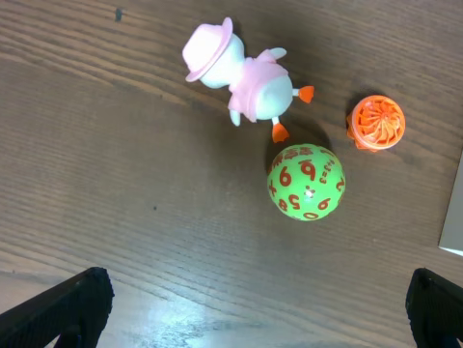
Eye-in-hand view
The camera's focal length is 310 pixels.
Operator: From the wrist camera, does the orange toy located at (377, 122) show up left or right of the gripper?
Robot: right
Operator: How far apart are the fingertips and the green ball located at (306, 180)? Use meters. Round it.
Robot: 0.16 m
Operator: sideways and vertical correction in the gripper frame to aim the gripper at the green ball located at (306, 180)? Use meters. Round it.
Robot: 0.04 m right, 0.04 m down
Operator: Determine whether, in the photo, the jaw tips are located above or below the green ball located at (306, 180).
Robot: below
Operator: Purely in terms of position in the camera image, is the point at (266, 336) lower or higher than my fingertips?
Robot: lower
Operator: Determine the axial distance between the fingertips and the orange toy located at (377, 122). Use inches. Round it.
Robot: 8 in
